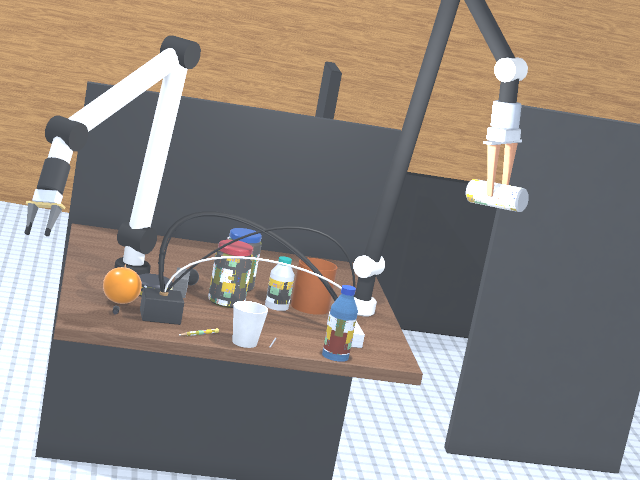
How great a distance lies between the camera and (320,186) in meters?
3.81

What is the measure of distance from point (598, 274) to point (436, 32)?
1.34m

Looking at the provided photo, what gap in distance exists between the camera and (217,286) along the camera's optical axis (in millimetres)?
3341

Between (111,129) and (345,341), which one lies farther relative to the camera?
(111,129)

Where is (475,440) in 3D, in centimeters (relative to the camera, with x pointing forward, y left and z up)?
(445.7, -46.9, -60.5)

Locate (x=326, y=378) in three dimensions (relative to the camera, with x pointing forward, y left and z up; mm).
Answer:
(3969, -17, -372)

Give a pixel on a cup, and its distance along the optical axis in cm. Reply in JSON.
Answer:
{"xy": [248, 323], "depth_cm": 310.4}

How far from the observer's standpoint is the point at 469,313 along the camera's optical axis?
551.3cm

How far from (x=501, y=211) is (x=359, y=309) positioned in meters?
0.93

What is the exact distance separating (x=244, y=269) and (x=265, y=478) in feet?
3.00

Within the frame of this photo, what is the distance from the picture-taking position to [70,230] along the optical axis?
376.8 centimetres

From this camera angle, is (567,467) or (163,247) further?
(567,467)

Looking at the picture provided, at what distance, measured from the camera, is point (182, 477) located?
13.057ft

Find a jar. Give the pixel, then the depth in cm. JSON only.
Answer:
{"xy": [230, 274], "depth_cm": 332.4}

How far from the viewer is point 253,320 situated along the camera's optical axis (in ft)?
10.18

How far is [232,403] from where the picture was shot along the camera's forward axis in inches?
155.87

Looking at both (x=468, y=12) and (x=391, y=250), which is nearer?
(x=391, y=250)

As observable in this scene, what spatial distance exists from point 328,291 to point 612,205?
130.9 cm

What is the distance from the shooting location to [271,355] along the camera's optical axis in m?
3.12
